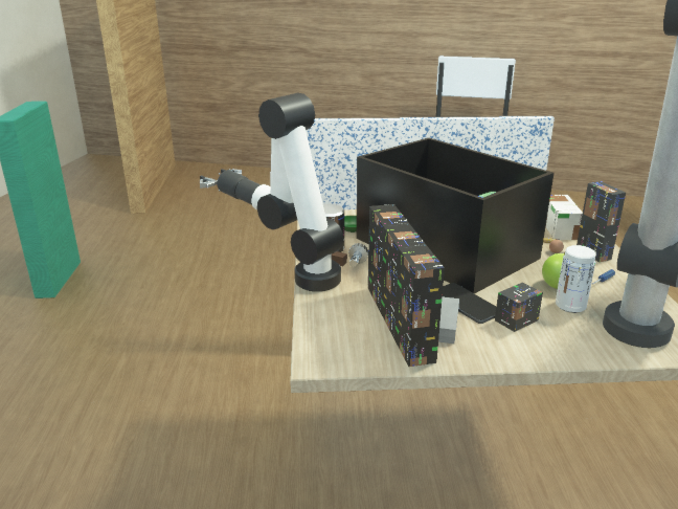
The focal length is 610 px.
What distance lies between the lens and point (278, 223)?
135.3 centimetres

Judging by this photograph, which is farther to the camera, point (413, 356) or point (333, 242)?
point (333, 242)

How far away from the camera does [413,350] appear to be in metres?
1.089

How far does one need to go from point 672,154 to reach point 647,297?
0.919 feet

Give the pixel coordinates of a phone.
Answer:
(470, 303)

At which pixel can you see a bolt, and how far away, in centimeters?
[358, 253], 143.7 centimeters

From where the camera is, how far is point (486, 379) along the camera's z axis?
3.582ft

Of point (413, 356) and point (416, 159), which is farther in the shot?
point (416, 159)

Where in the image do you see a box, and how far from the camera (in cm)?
[563,218], 155.3 cm

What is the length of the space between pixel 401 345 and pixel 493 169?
587mm

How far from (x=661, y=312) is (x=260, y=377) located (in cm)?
143.5

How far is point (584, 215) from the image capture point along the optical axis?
148.6 centimetres

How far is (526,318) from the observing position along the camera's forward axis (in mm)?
1210

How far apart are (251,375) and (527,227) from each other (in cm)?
123.5

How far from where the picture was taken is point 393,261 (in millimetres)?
1129

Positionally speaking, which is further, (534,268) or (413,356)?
(534,268)

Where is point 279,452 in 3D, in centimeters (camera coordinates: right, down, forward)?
(-18.2, 60.9, 189.7)

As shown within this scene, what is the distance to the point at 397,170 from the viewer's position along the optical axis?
1.401 meters

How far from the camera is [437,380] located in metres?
1.088

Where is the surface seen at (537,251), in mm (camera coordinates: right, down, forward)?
(474, -6, 1461)
